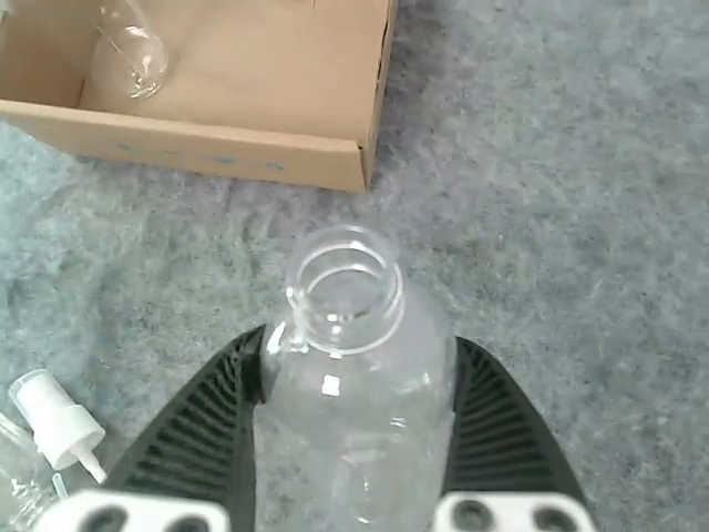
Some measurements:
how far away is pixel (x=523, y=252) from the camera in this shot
I'd estimate 23.3 cm.

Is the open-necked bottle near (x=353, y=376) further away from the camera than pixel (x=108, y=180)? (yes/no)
No.

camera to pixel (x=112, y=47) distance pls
Close to 26.1 cm.

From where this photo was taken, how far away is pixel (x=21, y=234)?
Roughly 24.8 cm.

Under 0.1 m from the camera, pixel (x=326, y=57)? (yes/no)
No.

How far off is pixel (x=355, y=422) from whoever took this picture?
12.4 cm.

